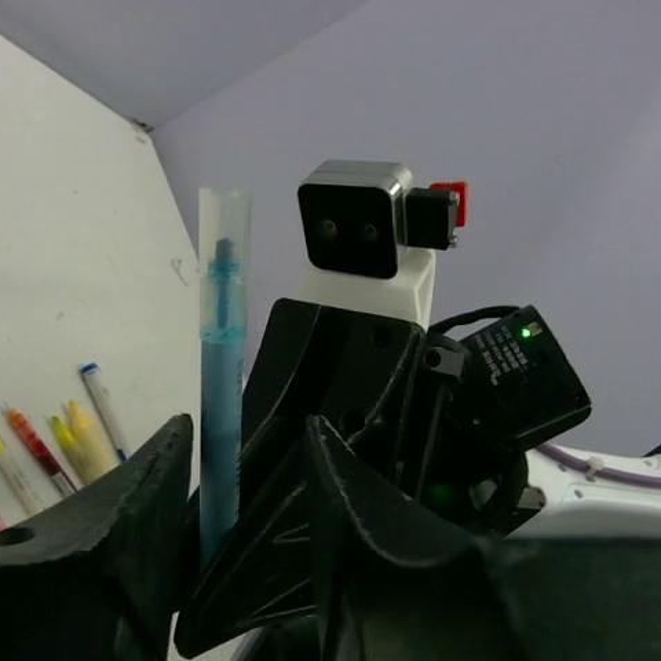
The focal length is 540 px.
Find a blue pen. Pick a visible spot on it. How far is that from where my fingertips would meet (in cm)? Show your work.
Where the fingertips would meet: at (255, 423), depth ≈ 14.8 cm
Blue pen: at (223, 251), depth ≈ 12.8 cm
Forward = object depth - fingertip depth = 12.8 - 14.8 = -2.0 cm
Right of the fingertips ≈ -0.6 cm
Down from the fingertips ≈ -4.4 cm
Distance = √(forward² + right² + down²) = √((-2.0)² + (-0.6)² + (-4.4)²) = 4.9 cm
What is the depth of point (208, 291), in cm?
13.0
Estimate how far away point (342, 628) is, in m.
0.08
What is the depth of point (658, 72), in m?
0.73
